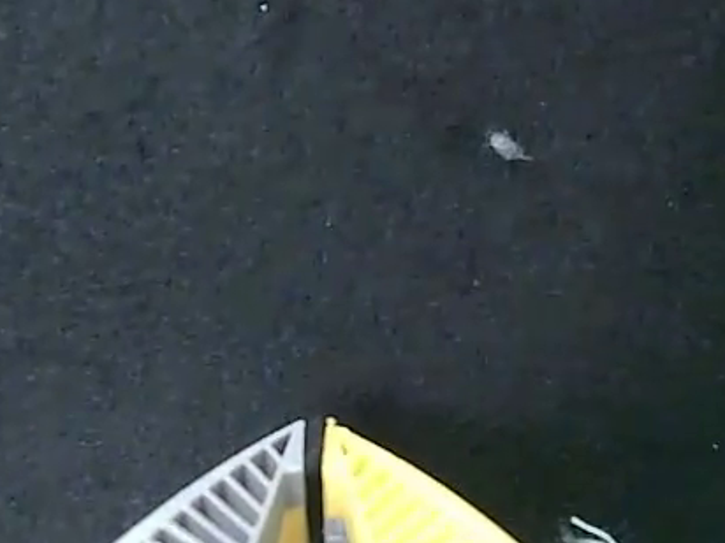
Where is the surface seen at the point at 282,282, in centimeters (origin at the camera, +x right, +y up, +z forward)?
(-1.4, -0.2, 13.5)

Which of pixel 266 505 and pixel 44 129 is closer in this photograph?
pixel 266 505

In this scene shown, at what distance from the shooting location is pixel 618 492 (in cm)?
13.0

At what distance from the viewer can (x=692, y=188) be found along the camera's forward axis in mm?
136

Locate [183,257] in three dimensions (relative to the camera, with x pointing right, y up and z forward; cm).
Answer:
(-3.0, 0.2, 13.6)

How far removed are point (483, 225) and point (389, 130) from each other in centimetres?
2.3

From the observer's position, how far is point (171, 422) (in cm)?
13.2

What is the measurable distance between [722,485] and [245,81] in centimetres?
10.4

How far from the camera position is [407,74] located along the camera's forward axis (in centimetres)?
13.9

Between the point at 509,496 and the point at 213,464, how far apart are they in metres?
0.049

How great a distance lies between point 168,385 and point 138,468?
0.048 ft

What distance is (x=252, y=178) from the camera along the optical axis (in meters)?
0.137

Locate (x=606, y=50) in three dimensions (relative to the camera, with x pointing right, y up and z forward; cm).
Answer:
(4.1, 3.8, 13.9)

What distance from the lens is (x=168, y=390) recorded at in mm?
133

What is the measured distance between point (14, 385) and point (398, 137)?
7.7 centimetres

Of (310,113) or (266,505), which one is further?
(310,113)

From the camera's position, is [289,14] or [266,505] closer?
[266,505]

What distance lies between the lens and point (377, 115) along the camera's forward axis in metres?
0.139

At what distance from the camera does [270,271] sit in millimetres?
135

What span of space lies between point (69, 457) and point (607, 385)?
9.0 cm

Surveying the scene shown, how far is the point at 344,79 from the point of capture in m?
0.139
